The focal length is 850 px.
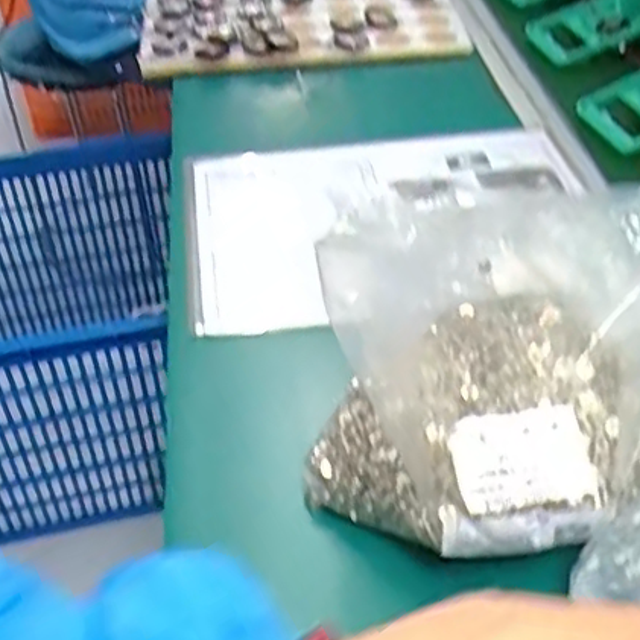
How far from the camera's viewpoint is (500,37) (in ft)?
2.831

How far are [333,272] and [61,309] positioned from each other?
52.78 inches

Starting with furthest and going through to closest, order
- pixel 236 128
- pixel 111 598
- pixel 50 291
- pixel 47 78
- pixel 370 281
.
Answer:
pixel 50 291 → pixel 47 78 → pixel 236 128 → pixel 370 281 → pixel 111 598

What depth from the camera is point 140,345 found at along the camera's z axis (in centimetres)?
107.3

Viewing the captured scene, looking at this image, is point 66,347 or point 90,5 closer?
point 66,347

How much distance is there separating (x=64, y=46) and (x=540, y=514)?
1.253m

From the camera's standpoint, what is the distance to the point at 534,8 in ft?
3.018

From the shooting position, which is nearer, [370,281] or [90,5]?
[370,281]

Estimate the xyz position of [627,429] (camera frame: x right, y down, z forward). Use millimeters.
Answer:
(136, 49, 375)

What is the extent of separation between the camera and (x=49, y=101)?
1.976 meters

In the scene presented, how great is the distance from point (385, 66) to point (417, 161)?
0.175 meters

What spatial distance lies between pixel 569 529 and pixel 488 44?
0.606 meters

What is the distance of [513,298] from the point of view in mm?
481

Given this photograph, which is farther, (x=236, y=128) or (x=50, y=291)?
(x=50, y=291)

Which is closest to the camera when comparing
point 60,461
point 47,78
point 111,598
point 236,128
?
point 111,598

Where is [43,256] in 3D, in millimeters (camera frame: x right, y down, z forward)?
(-480, -111, 1475)

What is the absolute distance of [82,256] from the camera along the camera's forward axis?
150.8 centimetres

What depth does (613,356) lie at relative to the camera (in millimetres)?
397

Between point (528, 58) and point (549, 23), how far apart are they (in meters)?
0.064

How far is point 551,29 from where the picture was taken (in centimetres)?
85.9

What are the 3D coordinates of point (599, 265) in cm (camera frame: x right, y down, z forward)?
(13.8, -2.7, 41.7)

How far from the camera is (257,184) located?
0.685 m

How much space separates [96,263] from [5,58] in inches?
14.65
